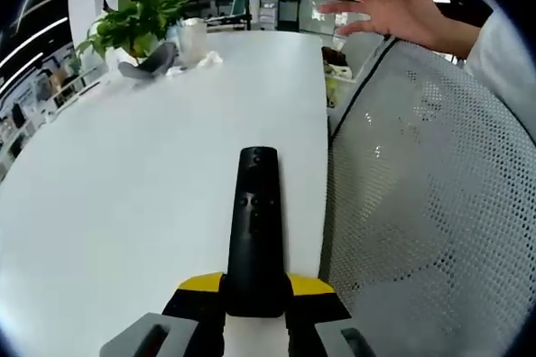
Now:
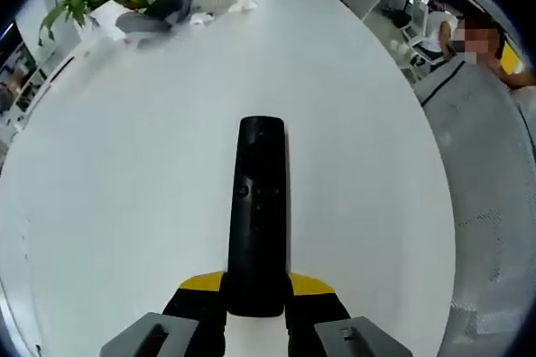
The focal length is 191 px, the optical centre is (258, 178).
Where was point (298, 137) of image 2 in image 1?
[156, 148]
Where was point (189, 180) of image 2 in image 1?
[100, 165]
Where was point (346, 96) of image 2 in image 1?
[218, 121]
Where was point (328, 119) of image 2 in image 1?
[185, 138]
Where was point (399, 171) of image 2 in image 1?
[225, 177]
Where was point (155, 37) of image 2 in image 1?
[145, 83]
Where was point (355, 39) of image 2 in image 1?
[286, 79]
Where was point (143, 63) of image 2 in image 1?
[125, 100]
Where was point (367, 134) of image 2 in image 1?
[211, 148]
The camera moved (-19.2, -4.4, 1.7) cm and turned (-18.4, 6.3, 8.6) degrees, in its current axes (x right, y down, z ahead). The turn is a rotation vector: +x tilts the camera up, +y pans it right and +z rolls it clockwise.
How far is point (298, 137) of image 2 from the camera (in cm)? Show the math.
Same point in image 1: (156, 148)
Lens distortion: too large to triangulate
Estimated depth: about 16.1 cm
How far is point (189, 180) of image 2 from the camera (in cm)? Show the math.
Same point in image 1: (100, 165)
Lens distortion: too large to triangulate
Estimated depth: about 14.6 cm
